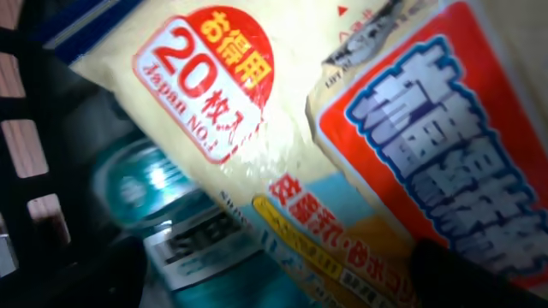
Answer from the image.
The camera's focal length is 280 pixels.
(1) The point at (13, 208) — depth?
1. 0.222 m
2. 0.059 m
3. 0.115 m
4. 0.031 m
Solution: 3
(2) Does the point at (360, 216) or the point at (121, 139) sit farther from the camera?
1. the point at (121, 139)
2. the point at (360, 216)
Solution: 1
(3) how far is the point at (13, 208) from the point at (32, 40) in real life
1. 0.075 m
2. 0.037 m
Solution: 1
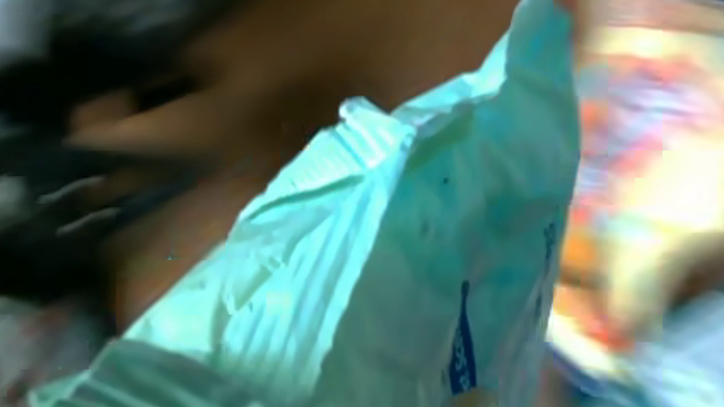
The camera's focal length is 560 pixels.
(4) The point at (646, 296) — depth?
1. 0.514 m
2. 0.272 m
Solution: 2
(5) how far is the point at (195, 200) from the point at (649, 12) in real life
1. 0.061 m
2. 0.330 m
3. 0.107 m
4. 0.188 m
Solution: 2
